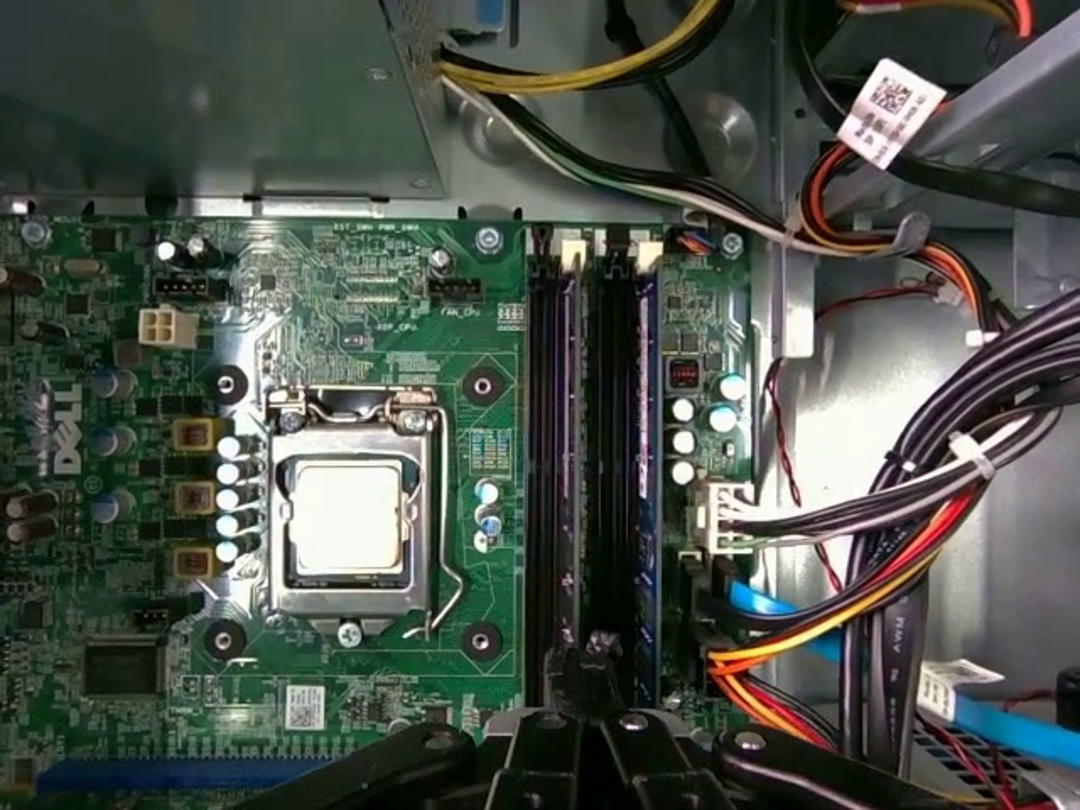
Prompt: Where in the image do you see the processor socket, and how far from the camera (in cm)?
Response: (346, 517), 19 cm

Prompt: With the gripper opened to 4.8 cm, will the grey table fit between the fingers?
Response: No grey table in view

